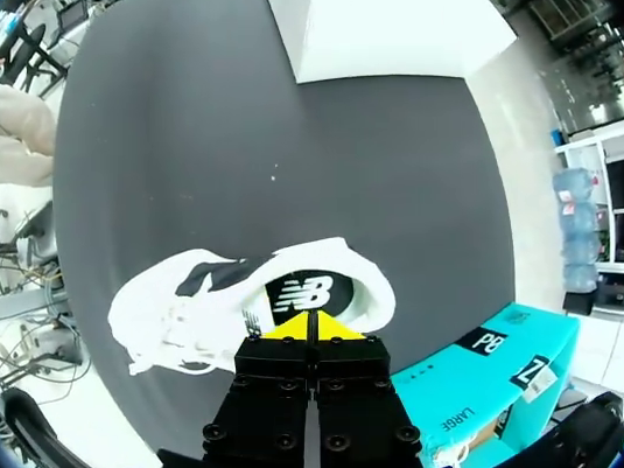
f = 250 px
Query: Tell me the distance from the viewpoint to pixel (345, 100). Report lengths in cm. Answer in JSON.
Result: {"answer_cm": 27.8}
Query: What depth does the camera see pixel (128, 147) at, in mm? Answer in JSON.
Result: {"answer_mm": 238}
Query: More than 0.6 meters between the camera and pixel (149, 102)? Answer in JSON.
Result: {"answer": false}
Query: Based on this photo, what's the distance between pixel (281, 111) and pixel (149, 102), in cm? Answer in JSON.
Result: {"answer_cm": 18.4}
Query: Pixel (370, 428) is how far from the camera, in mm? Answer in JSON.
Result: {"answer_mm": 51}
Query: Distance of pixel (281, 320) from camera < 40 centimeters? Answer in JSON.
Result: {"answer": true}
